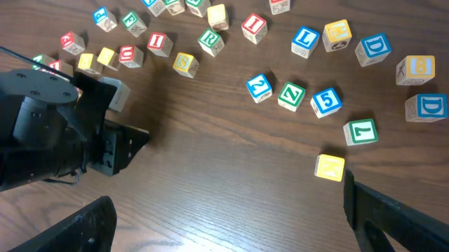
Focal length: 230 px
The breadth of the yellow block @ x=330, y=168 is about 3.4 cm.
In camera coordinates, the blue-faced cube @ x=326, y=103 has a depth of 31.2 cm.
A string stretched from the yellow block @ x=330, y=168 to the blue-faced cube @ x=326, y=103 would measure 8.7 cm.
